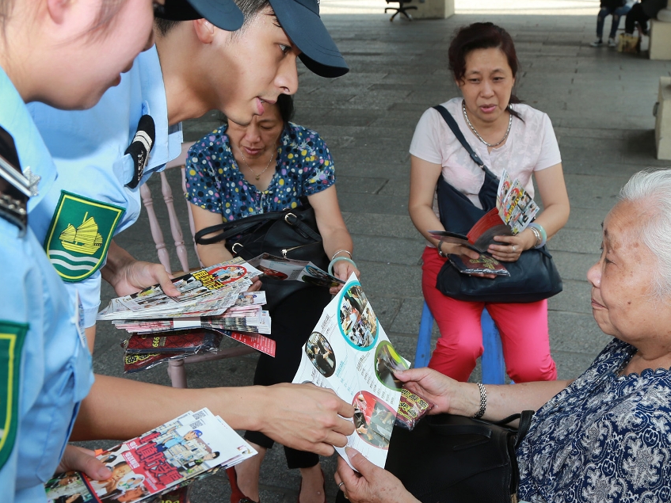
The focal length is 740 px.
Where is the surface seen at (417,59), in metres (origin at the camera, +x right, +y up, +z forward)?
(1.24, 2.90, 11.02)

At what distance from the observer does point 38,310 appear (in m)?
0.83

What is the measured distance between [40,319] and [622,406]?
1165 mm

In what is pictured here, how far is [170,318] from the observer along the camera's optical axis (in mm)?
1953

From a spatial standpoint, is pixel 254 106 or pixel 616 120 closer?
pixel 254 106

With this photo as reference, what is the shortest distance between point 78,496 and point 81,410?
16cm

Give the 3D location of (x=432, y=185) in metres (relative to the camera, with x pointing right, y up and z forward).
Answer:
(0.42, 0.28, 3.15)

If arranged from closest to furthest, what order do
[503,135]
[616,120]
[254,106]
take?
1. [254,106]
2. [503,135]
3. [616,120]

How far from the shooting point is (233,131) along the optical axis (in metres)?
2.80

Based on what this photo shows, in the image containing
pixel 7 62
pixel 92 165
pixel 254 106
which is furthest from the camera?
pixel 254 106

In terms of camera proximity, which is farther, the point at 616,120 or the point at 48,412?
the point at 616,120

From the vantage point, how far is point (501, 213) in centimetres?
267

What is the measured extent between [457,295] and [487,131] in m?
0.77

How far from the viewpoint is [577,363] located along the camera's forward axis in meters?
3.30

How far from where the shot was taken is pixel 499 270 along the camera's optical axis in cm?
270

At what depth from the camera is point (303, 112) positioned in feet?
26.7

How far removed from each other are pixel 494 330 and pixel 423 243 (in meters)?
1.71

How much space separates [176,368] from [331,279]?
822mm

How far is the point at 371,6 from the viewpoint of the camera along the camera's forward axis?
19466mm

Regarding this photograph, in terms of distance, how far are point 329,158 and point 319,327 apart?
1.24m

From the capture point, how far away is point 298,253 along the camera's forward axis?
9.01ft

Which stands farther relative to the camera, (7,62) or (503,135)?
(503,135)

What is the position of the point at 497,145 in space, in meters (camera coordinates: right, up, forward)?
(0.68, 0.45, 3.08)
